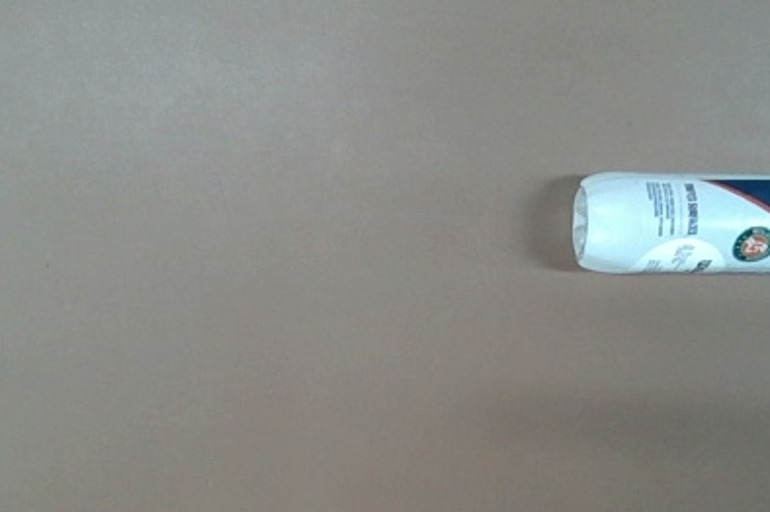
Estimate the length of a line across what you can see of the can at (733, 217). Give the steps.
Physical size ≈ 6.9 cm
Opposite edges: (733, 176), (733, 272)
Size in the image = 272 - 176 = 96 px
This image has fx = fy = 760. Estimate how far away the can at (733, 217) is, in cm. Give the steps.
Distance = focal length × physical size / size in the image = 760 × 6.9 / 96 = 54.6 cm
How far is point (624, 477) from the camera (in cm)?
65.2
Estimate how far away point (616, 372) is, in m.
0.63
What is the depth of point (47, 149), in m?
0.62
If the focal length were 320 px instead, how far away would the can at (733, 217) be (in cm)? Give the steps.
Distance = focal length × physical size / size in the image = 320 × 6.9 / 96 = 23.0 cm
